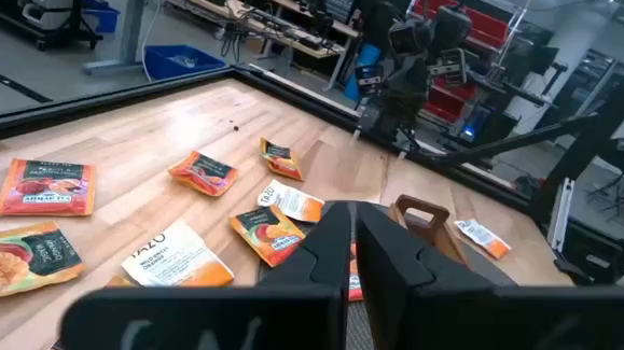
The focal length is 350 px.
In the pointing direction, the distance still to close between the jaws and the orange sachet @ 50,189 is 18.0 cm.
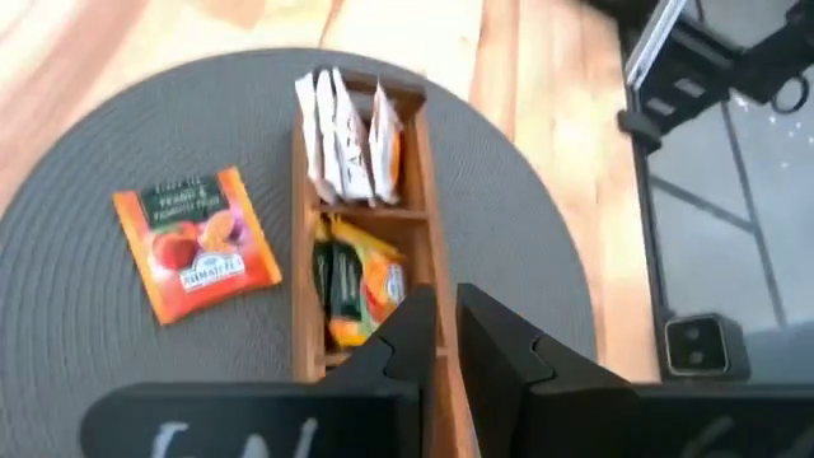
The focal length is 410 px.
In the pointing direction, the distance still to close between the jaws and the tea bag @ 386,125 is 14.2 cm.
